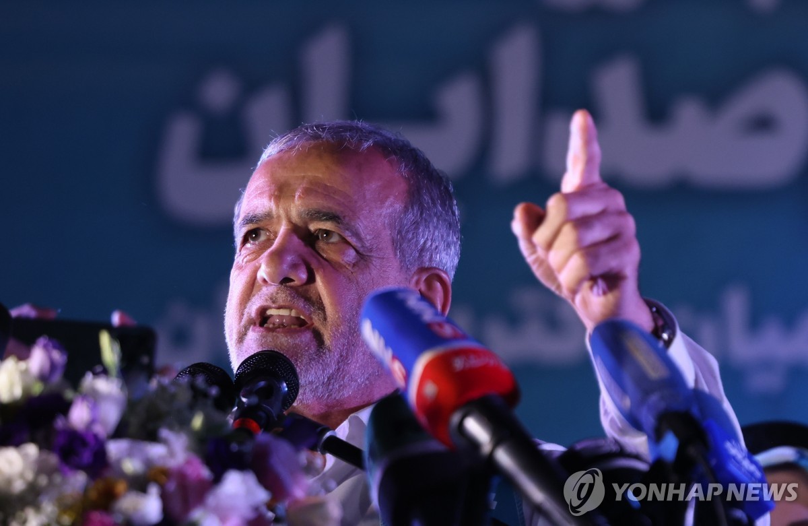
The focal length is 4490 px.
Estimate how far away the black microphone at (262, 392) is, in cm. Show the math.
Edges: (266, 350), (266, 431)
Real size across the view ≈ 7.8 cm
Size in pixels = 431 − 350 = 81 px
Depth = focal length × real size / size in pixels = 4490 × 7.8 / 81 = 432.4 cm
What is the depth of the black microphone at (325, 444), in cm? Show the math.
Edges: (280, 422), (364, 461)
Real size across the view ≈ 8.8 cm
Size in pixels = √((364 − 280)² + (461 − 422)²) = 93 px
Depth = focal length × real size / size in pixels = 4490 × 8.8 / 93 = 424.9 cm
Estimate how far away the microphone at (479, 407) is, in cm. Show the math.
Edges: (373, 292), (581, 525)
Real size across the view ≈ 23.7 cm
Size in pixels = √((581 − 373)² + (525 − 292)²) = 312 px
Depth = focal length × real size / size in pixels = 4490 × 23.7 / 312 = 341.1 cm
